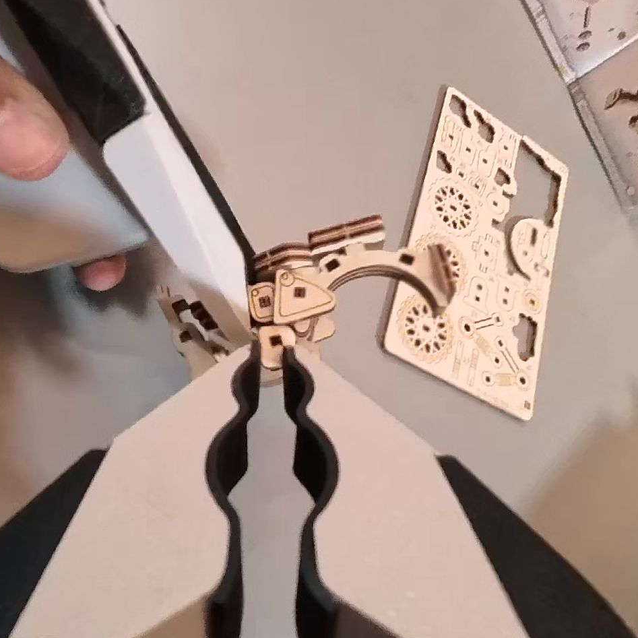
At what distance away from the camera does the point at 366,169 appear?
28.4 cm

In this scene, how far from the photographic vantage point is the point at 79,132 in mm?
138

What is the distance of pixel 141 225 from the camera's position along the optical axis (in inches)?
5.57

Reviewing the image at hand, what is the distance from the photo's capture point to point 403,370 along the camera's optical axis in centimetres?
25.5

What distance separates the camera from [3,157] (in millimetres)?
127

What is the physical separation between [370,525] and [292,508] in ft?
0.45

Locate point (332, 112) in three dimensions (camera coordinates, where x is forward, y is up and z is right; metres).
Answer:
(0.284, 0.098, 0.005)

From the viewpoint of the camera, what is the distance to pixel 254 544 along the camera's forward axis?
195 millimetres

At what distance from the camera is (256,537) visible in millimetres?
196

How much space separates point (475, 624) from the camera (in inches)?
2.52

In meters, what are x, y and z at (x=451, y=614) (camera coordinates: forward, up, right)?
(0.065, -0.037, 0.016)

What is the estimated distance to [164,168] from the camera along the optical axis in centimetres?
13.2

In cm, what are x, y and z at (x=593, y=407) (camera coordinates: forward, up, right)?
(30.6, -5.1, 14.8)
